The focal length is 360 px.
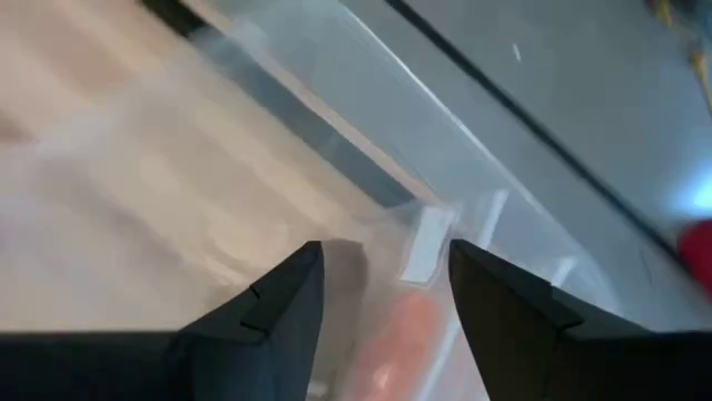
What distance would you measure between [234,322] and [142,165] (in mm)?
261

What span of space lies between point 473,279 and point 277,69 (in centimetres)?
29.3

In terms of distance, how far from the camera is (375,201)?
32.7cm

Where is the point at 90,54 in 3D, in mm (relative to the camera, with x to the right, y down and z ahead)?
(-208, -114, 282)

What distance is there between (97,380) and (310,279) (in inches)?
1.90

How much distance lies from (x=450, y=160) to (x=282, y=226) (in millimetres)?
182

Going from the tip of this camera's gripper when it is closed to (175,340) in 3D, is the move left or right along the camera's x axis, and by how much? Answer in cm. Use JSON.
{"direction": "left", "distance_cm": 2.8}

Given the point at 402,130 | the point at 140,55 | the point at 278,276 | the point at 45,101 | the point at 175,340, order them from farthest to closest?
the point at 402,130 → the point at 140,55 → the point at 45,101 → the point at 278,276 → the point at 175,340

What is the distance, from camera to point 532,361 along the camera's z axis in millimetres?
66

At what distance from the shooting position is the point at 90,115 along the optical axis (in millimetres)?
271

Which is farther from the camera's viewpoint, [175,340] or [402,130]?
[402,130]

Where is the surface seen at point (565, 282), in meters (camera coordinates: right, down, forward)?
(0.221, 0.087, 0.378)

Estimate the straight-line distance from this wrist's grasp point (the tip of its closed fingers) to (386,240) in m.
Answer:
0.214

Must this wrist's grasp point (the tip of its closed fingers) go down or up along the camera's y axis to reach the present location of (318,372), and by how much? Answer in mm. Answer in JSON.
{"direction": "down", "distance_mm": 114}

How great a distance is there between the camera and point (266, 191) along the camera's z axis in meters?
0.300

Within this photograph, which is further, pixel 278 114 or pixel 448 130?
pixel 448 130

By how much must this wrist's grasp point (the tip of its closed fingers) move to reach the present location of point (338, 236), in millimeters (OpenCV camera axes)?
(-25, 13, 200)

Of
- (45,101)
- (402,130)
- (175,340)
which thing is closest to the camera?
(175,340)

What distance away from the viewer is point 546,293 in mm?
72

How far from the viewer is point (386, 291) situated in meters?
0.310

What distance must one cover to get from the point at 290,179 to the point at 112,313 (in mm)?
159

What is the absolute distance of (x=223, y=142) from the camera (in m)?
0.298

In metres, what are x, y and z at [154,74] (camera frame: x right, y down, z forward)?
(-0.165, -0.102, 0.294)

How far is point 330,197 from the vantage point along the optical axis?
31.6 cm

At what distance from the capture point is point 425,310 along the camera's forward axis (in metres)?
0.317

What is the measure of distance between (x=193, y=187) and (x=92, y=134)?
3.20 inches

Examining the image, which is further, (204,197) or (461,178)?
(461,178)
